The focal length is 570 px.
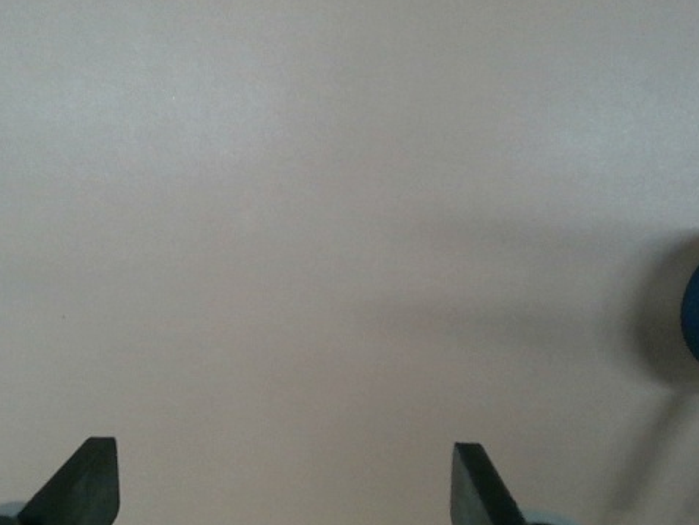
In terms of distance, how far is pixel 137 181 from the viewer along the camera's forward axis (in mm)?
563

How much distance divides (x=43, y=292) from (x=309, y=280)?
0.282 meters

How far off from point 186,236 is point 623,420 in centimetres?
50.1

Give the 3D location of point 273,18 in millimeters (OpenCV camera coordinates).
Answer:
(-73, -235, 540)

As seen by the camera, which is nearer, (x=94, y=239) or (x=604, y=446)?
(x=94, y=239)

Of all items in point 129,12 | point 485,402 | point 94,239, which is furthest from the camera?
point 485,402

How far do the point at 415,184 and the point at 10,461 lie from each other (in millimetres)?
538

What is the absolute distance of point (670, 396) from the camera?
2.021 ft

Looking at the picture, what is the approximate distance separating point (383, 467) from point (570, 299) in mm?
267

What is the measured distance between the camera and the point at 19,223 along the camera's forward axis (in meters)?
0.568

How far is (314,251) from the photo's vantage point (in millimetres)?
580

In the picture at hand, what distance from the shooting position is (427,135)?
0.563 meters

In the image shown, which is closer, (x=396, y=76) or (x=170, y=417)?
(x=396, y=76)

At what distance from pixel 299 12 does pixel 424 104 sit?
0.149 metres

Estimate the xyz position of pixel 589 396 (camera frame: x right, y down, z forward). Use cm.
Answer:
(25.5, 14.2, 61.4)

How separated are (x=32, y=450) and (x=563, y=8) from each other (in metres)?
0.718

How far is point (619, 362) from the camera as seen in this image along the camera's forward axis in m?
0.609

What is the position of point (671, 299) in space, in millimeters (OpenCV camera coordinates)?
(331, 38, 598)

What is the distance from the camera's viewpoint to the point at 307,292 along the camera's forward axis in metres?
0.588

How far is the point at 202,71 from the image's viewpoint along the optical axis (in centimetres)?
54.7

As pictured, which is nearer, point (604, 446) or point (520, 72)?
point (520, 72)

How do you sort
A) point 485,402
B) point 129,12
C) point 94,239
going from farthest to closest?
point 485,402 > point 94,239 > point 129,12

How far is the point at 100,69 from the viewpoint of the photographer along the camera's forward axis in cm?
54.4
